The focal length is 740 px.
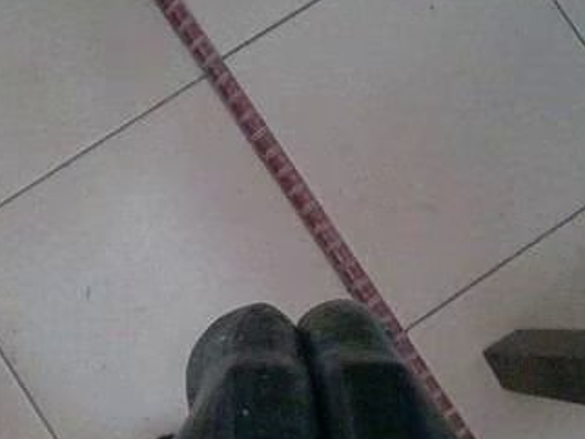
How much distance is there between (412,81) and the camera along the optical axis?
0.720 meters

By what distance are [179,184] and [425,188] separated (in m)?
0.231

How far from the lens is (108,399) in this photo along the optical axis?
636 millimetres

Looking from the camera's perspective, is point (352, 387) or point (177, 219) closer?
point (352, 387)

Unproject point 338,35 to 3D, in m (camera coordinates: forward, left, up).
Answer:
(0.716, -0.041, 0.173)

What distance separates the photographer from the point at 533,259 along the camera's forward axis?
27.98 inches

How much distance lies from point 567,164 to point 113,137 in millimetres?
432

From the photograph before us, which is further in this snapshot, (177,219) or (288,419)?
(177,219)

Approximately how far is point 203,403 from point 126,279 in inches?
23.84

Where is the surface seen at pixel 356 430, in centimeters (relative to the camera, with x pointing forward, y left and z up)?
(6.5, -0.6, -1.9)

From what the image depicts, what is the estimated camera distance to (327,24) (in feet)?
2.351

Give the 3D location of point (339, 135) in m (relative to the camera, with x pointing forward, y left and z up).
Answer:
(0.702, -0.042, 0.078)

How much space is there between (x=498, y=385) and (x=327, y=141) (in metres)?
0.278

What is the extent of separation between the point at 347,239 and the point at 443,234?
9.2 cm

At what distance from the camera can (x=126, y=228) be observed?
663 mm

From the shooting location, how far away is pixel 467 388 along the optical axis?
0.682 m

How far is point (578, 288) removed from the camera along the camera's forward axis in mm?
712

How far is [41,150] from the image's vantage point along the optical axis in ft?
2.174

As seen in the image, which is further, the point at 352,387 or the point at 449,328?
the point at 449,328

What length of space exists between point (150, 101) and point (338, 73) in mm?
179

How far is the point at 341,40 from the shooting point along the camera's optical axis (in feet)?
2.349
